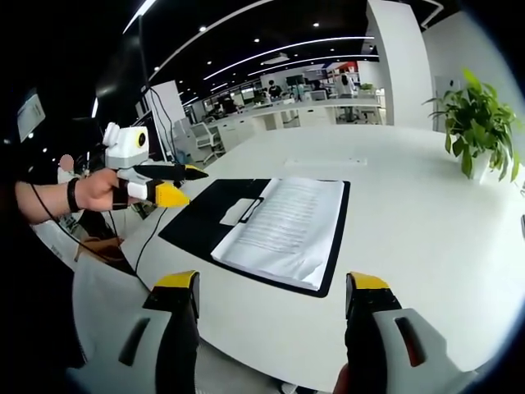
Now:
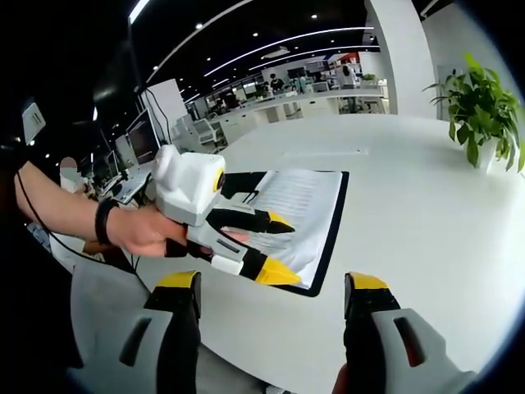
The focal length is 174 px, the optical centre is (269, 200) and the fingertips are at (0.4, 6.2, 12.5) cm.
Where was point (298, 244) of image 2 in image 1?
[306, 249]
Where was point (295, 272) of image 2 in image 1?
[305, 275]
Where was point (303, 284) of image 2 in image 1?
[313, 286]
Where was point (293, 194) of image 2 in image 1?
[298, 202]
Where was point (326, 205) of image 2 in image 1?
[330, 213]
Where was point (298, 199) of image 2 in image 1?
[303, 207]
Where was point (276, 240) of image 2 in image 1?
[285, 245]
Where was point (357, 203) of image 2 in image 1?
[358, 211]
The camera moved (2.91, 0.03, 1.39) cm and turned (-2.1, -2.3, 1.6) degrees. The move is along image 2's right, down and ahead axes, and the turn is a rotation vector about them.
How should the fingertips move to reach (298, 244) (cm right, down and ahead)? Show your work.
Match in image 1: (306, 249)
Lens distortion: too large to triangulate
Depth by eye ≈ 26.5 cm
Right of the camera ≈ 4.6 cm
Down from the camera ≈ 6.9 cm
From the fingertips = (right, down, depth) - fingertips = (4.6, 6.9, 26.5) - (0.4, 6.2, 12.5) = (4.2, 0.7, 14.0) cm
Would closing now pinch that exact spot? no
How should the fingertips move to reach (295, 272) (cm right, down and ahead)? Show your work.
Match in image 1: (305, 275)
Lens distortion: small
With the camera's turn undone = (305, 275) rotated by (2.1, 2.3, -1.6) degrees = (314, 267)
Shift in x = 314 - 295 = 19 px
Pixels from centre = 314 - 269 = 45 px
Depth = (focal length × move right - pixels from centre × move ahead) / shift = (174 × 2.91 - 45 × 1.39) / 19 = (506.34 - 62.55) / 19 = 443.79 / 19 = 23.4 cm
Right of the camera ≈ 3.8 cm
Down from the camera ≈ 10.5 cm
From the fingertips = (right, down, depth) - fingertips = (3.8, 10.5, 23.4) - (0.4, 6.2, 12.5) = (3.4, 4.3, 10.9) cm
Would closing now pinch that exact spot? no
